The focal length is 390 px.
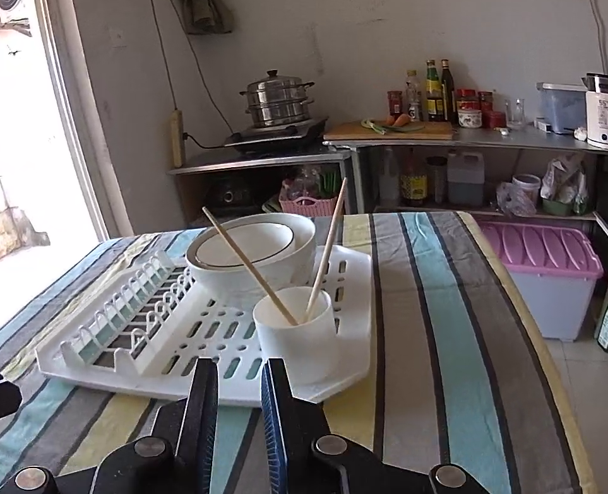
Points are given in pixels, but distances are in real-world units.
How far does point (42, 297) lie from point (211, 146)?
1292 mm

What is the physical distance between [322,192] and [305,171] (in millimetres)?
104

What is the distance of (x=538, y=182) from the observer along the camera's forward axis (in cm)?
135.6

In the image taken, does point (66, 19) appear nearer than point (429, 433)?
No

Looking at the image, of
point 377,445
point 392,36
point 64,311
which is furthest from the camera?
point 392,36

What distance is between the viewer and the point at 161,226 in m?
1.471

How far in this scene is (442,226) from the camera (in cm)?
60.2

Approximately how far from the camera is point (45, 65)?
1.067 meters

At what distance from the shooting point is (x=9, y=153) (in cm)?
248.0

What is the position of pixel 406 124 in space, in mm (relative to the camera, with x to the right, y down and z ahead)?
(387, -448, 1355)

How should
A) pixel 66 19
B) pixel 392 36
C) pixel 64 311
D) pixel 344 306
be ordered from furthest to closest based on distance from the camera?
pixel 392 36
pixel 66 19
pixel 64 311
pixel 344 306

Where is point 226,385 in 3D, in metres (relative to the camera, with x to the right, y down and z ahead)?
(-0.066, 0.121, 0.322)

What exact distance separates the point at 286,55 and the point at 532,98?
1081 millimetres

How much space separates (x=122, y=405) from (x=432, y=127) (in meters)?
1.295

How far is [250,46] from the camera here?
162.8cm

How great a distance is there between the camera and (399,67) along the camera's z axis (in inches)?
58.33

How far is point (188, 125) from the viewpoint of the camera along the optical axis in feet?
5.122

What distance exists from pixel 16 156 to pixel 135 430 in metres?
3.214

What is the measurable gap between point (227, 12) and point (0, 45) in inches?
80.58

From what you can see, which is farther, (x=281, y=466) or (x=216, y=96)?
(x=216, y=96)

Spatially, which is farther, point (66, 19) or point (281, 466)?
point (66, 19)

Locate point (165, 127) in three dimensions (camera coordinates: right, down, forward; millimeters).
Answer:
(-538, -489, 1435)

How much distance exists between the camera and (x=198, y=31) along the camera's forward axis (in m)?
1.576
